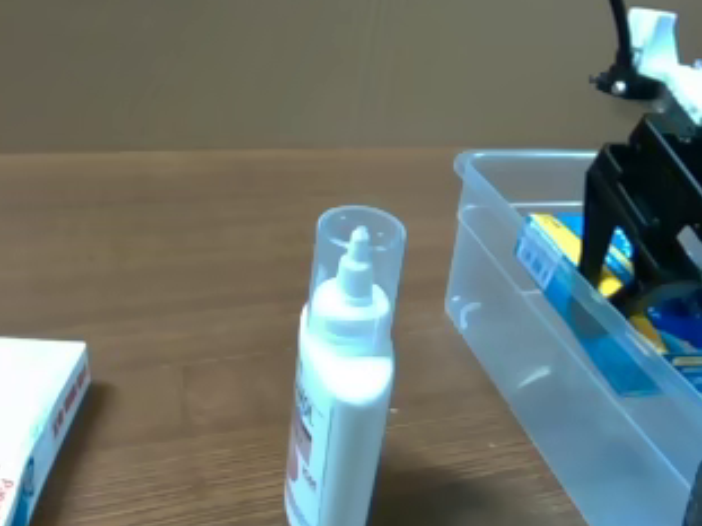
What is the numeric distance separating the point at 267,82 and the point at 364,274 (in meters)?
0.41

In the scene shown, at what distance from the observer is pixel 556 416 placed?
13.73 inches

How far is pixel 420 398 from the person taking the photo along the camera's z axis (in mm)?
386

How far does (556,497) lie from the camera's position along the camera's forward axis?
1.109ft

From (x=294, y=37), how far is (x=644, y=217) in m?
0.39

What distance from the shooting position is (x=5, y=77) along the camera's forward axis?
54.5 centimetres

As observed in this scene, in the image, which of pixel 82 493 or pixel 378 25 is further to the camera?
pixel 378 25

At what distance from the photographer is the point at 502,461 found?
0.35m

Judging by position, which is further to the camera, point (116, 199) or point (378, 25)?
point (378, 25)

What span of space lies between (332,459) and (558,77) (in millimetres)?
559

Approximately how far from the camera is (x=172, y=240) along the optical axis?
49.1 cm

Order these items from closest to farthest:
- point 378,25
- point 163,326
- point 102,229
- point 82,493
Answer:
1. point 82,493
2. point 163,326
3. point 102,229
4. point 378,25

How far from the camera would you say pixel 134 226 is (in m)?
0.50

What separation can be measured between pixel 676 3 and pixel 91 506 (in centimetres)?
68.7

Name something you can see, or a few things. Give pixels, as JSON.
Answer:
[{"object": "clear cap", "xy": [384, 249]}]

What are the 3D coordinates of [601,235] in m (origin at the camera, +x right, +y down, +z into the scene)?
(0.112, -0.012, 0.329)

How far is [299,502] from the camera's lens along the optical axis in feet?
0.93

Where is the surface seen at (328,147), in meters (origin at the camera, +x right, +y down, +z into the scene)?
(-0.021, -0.106, 0.669)
